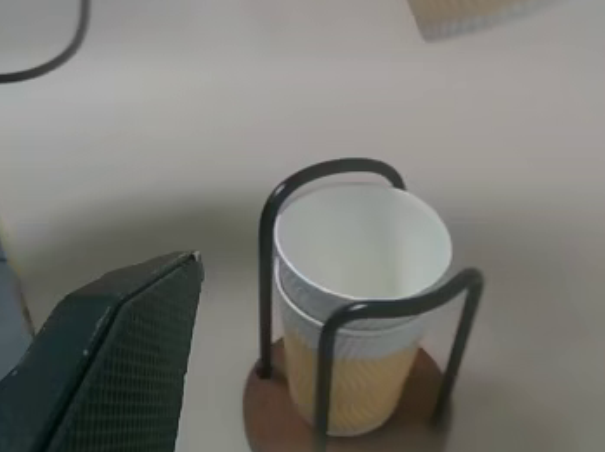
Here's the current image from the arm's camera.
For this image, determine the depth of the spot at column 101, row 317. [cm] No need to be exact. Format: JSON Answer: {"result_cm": 8}
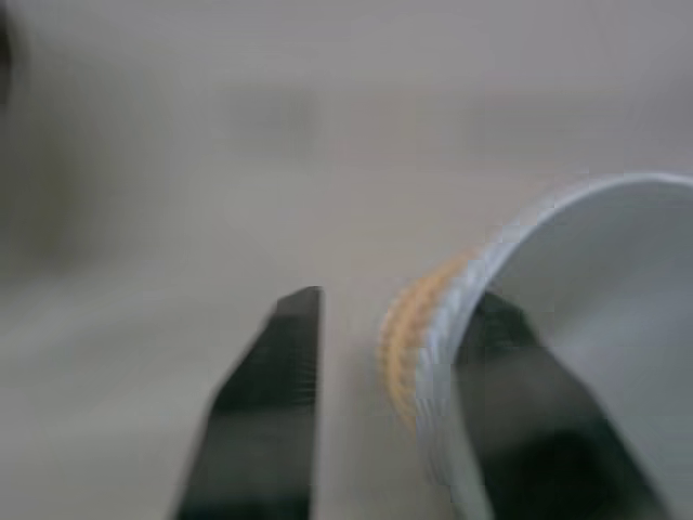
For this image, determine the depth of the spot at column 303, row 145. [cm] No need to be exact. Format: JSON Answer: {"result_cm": 16}
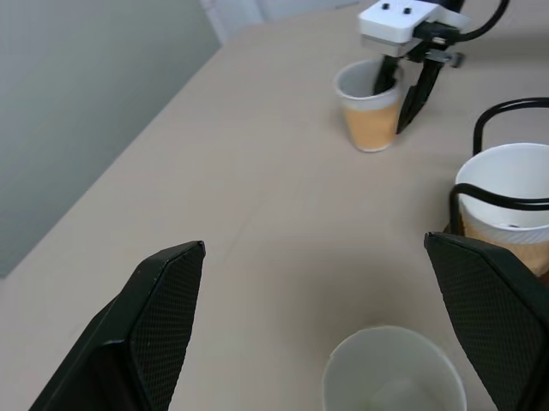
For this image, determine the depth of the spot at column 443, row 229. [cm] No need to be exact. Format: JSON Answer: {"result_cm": 31}
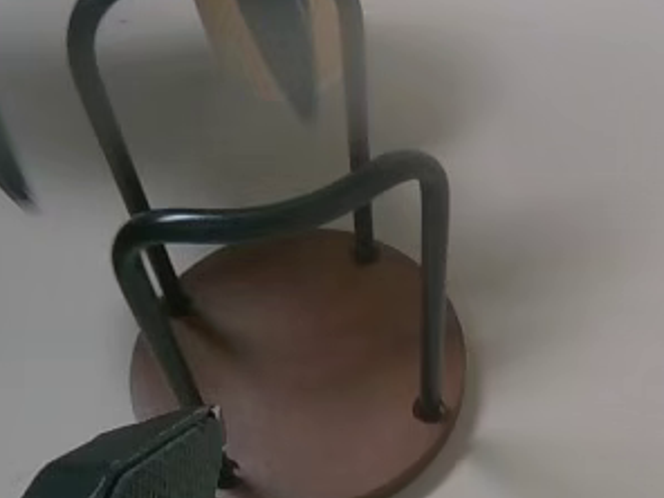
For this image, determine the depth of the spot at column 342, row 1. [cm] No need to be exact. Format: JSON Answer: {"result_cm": 25}
